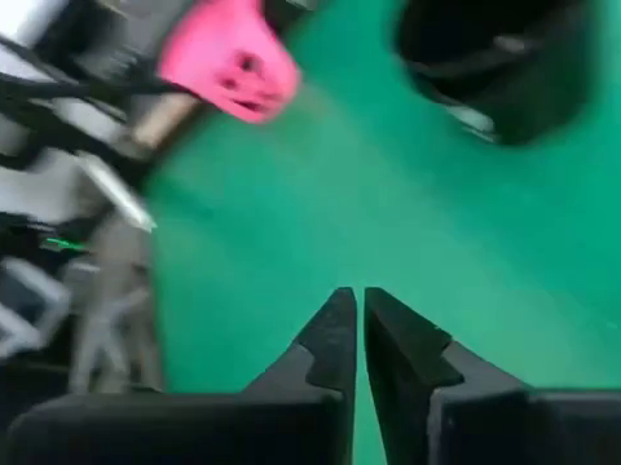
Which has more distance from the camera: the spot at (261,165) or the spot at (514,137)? the spot at (261,165)
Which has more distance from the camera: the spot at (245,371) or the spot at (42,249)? the spot at (42,249)
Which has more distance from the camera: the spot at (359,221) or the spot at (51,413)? the spot at (359,221)
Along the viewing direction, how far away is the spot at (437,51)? 35.6 centimetres
